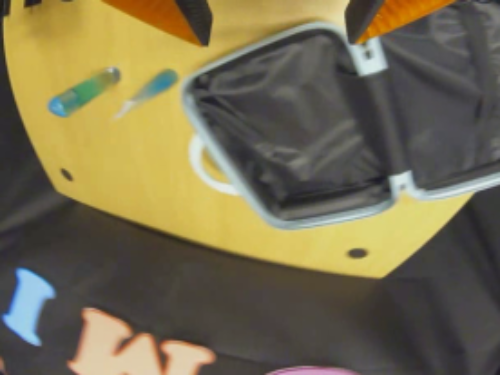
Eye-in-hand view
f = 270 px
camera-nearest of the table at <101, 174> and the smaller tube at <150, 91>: the smaller tube
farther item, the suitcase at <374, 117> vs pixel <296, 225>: pixel <296, 225>
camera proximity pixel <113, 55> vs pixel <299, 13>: pixel <299, 13>
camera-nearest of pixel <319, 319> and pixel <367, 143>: pixel <367, 143>
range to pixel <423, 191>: 13 in
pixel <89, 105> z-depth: 19 in
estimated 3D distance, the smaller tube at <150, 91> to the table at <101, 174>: 17 in
